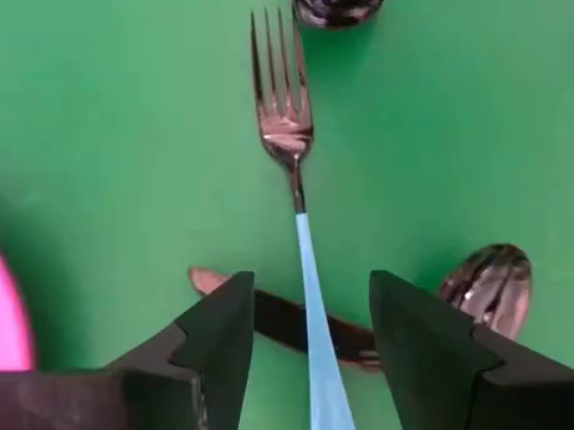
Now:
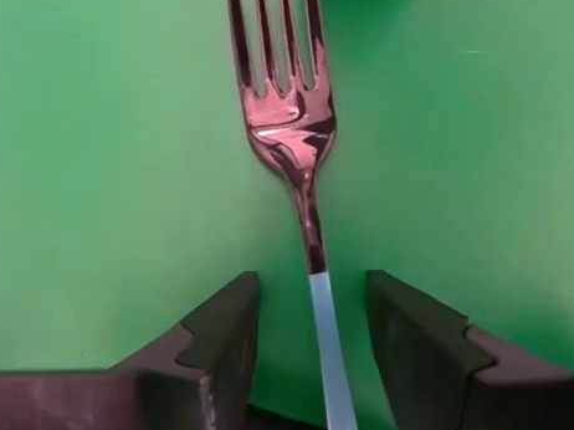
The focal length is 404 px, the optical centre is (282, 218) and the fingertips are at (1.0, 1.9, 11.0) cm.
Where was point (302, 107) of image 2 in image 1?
[293, 121]
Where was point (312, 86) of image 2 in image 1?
[299, 108]
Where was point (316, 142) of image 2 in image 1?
[303, 139]
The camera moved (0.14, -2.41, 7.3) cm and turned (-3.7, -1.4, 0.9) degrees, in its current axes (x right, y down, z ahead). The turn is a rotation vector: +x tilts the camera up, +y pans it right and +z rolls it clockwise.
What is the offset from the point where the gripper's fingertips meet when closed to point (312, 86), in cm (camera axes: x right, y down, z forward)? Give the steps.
Same point in image 1: (299, 108)
Lens distortion: small
Without the rotation = (299, 108) rotated by (3.7, 1.4, -0.9) degrees = (307, 79)
Disparity in y = 79 - 86 = -7 px, too small to triangulate
Depth by eye ~ 10.4 cm
Right of the camera = (x - centre x) * depth / focal length = (312 - 282) * 10.4 / 404 = 0.8 cm
Down from the camera = (y - centre y) * depth / focal length = (86 - 218) * 10.4 / 404 = -3.4 cm
From the fingertips = (right, down, depth) - fingertips = (0.8, -3.4, 10.4) - (1.0, 1.9, 11.0) = (-0.2, -5.3, -0.6) cm
Between the fingers? no
